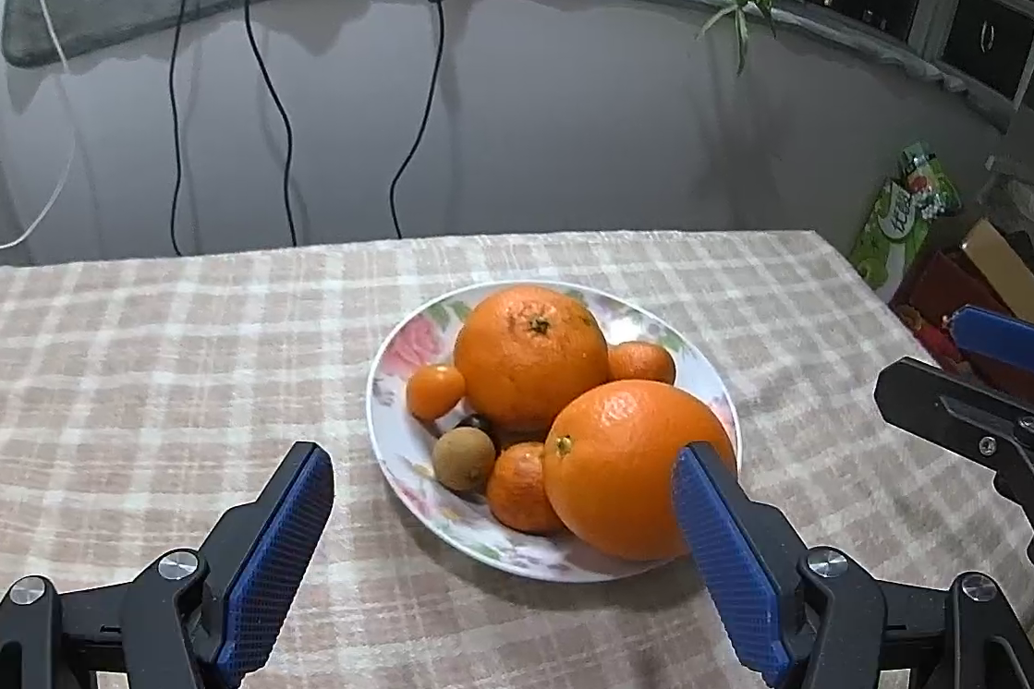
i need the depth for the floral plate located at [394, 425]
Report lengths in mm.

Estimated at 240 millimetres.

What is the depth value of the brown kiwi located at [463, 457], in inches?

I'd say 8.7 inches.

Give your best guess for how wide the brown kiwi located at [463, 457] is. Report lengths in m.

That'd be about 0.025 metres.

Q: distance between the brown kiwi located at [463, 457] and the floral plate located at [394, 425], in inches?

Estimated: 1.5 inches.

